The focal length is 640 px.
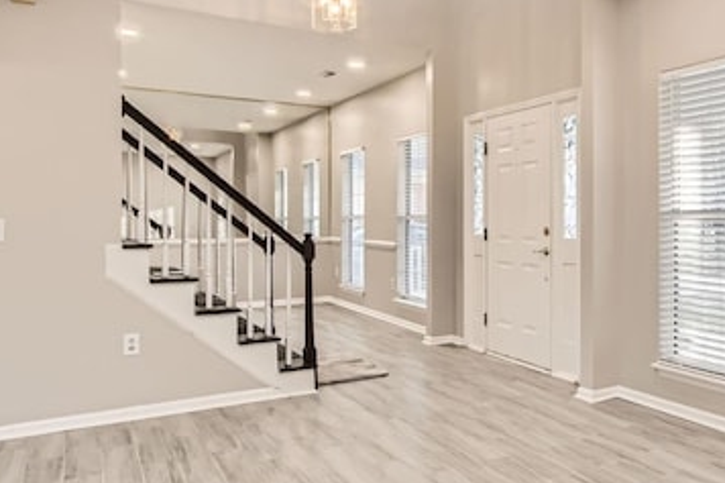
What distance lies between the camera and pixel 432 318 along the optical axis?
608 centimetres

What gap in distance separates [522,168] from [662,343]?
1.88m

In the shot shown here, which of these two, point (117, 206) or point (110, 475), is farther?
point (117, 206)

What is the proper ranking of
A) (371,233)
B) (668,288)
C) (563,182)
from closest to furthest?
1. (668,288)
2. (563,182)
3. (371,233)

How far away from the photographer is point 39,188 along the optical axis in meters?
3.86

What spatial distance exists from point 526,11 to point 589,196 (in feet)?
6.22

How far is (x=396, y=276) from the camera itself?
7.29 metres

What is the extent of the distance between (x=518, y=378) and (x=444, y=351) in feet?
3.66

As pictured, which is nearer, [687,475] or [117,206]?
[687,475]

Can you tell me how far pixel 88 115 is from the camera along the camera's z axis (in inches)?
155

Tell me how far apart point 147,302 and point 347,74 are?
12.8 ft

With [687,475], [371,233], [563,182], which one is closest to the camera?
[687,475]

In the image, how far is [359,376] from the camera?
493 centimetres

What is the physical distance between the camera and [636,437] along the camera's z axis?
3.31 metres

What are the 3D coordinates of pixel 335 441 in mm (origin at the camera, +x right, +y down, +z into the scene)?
(-124, 1059, 3530)

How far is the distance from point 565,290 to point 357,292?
405 centimetres

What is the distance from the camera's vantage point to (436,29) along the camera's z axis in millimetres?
5897

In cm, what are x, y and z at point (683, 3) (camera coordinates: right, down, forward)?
(190, -141, 350)

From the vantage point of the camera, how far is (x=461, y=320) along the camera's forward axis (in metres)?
6.08

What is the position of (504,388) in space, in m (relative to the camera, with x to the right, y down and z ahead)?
(1.00, 1.03, 4.44)

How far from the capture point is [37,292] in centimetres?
388

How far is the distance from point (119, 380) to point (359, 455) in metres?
1.60

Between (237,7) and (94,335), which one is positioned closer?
(94,335)
